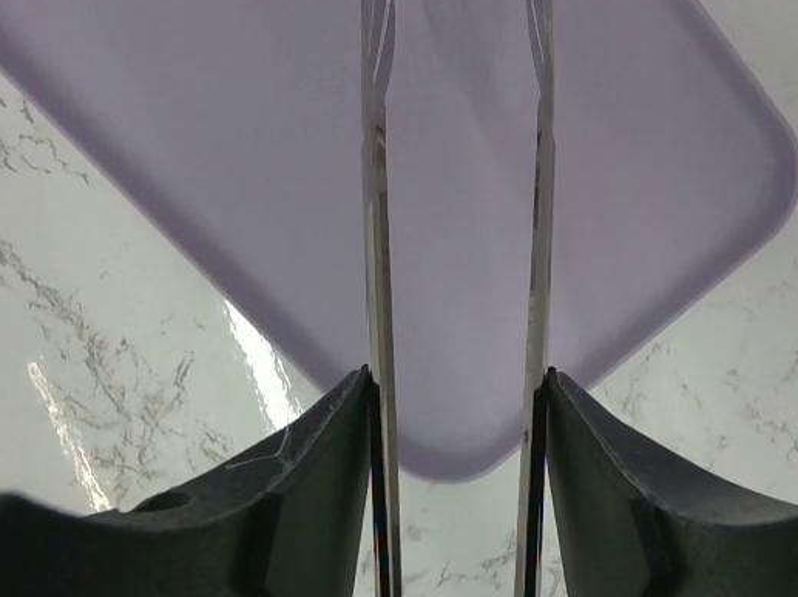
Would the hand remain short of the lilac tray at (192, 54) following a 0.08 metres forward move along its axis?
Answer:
yes
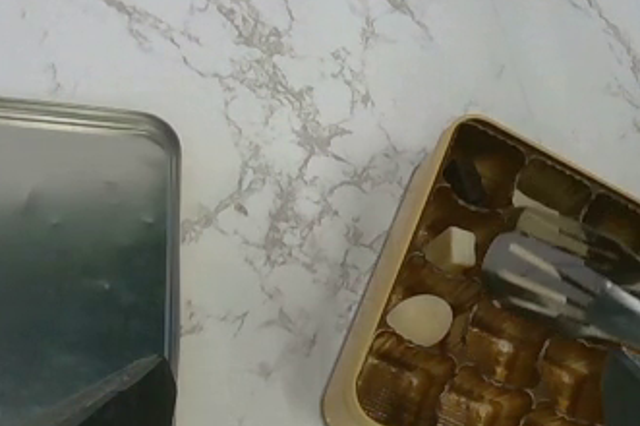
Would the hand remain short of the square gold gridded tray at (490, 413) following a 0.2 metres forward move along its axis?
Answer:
no
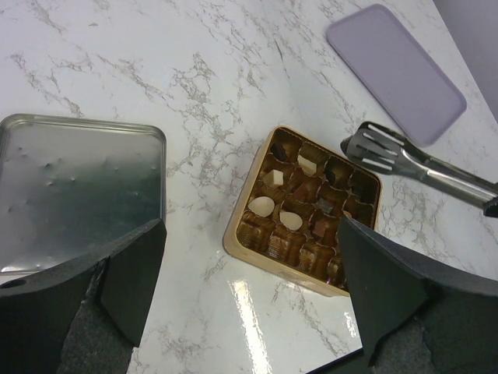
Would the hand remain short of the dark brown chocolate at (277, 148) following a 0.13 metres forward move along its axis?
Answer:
yes
